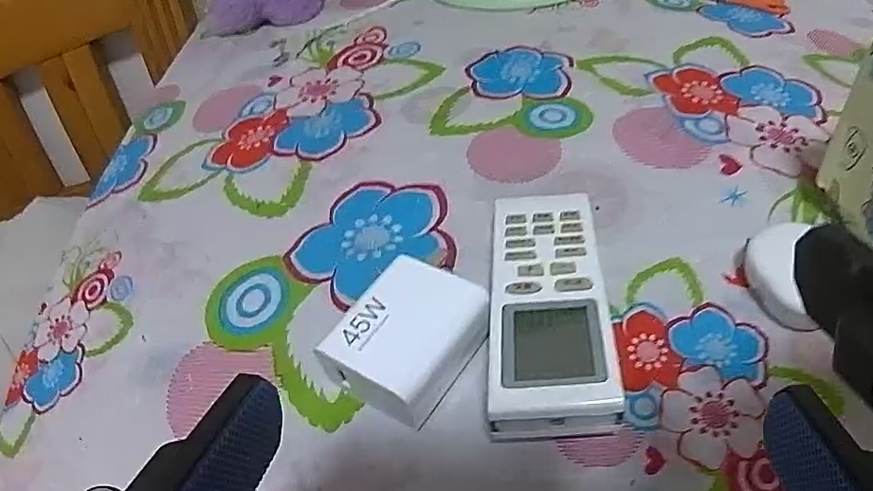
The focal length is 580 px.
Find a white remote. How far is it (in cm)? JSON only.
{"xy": [556, 382], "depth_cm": 18.4}
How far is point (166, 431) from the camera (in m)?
0.200
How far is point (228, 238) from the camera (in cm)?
29.0
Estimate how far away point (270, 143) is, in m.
0.357
